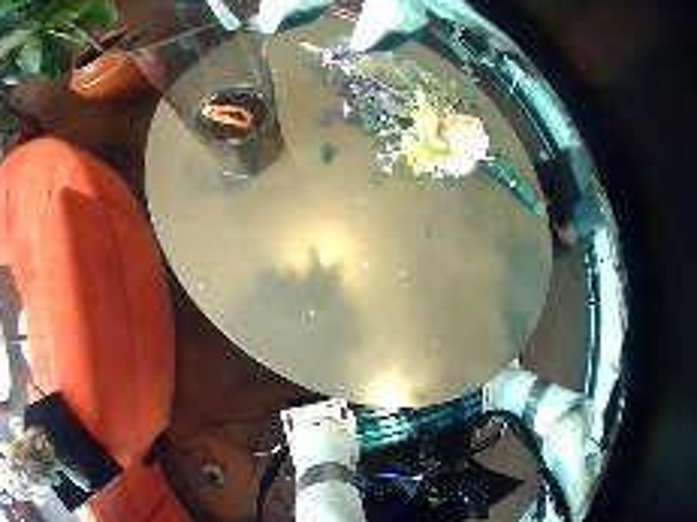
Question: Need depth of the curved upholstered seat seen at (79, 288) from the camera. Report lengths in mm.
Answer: 322

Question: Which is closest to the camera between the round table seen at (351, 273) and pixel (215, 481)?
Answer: round table seen at (351, 273)

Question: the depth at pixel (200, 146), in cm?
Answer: 33.1

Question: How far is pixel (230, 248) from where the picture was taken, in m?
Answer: 0.315

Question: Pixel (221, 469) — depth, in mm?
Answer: 797

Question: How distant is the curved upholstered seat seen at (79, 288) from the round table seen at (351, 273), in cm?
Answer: 71.9

